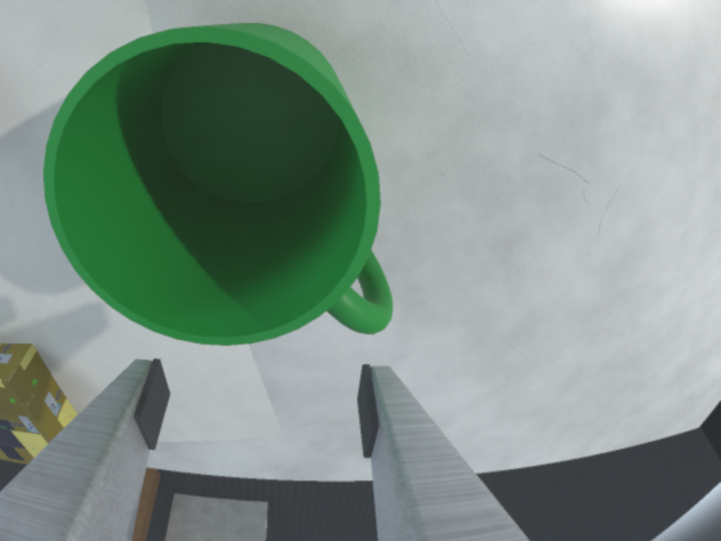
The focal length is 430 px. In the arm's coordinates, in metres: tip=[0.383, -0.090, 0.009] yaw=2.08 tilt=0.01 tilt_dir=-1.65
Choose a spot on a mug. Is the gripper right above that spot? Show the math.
Mug: at (218, 187)
Where the gripper would land: (280, 213)
Error right in the image ≈ -0.025 m
Error up in the image ≈ 0.014 m
Image right, in the arm's axes = (cos(yaw), sin(yaw)) = (cos(2.08), sin(2.08)) = (-0.487, 0.873)
Image up, in the arm's axes = (-sin(yaw), cos(yaw)) = (-0.873, -0.487)
Move = error right × image right + error up × image up = -0.025 × (-0.487, 0.873) + 0.014 × (-0.873, -0.487) = (0.000, -0.029) m
Goal = tip + move = (0.383, -0.090) + (0.000, -0.029) = (0.383, -0.119) m
Distance to move = √(0.000² + (-0.029)²) = 0.029 m
Lined up (within 0.02 m)? 0.029 ≥ 0.02, so no
